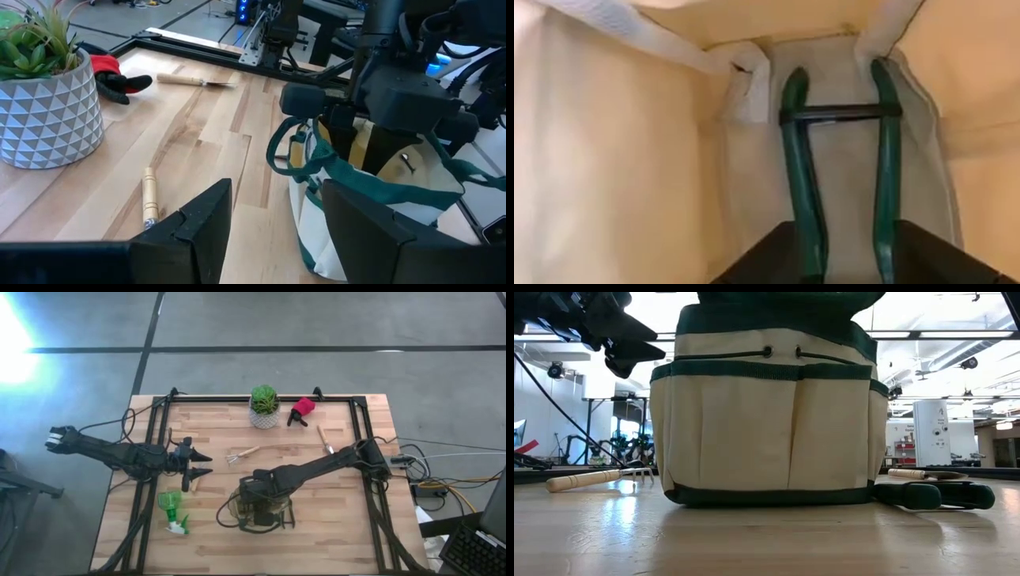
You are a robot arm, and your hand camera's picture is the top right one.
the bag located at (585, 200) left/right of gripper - Left
